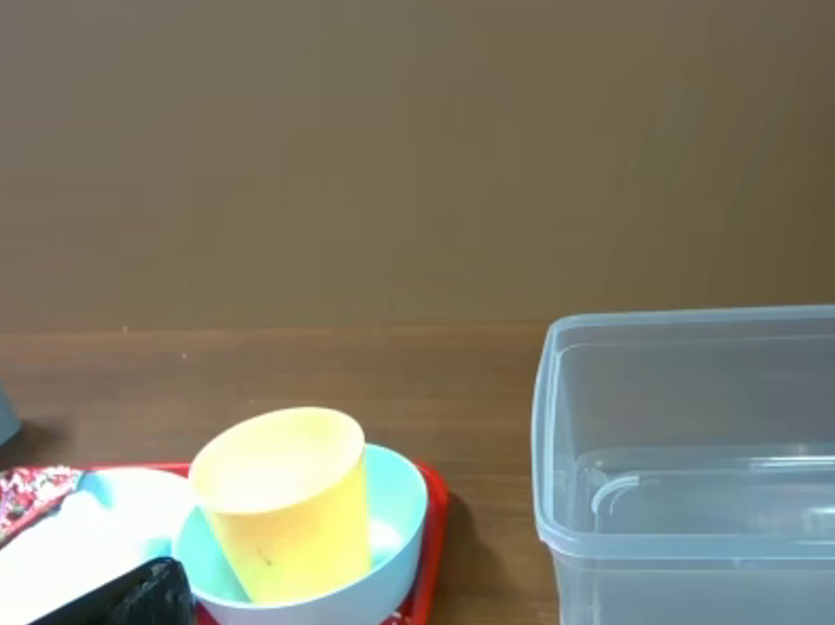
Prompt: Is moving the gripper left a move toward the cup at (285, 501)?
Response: Yes

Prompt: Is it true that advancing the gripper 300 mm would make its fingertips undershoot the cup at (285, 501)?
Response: No

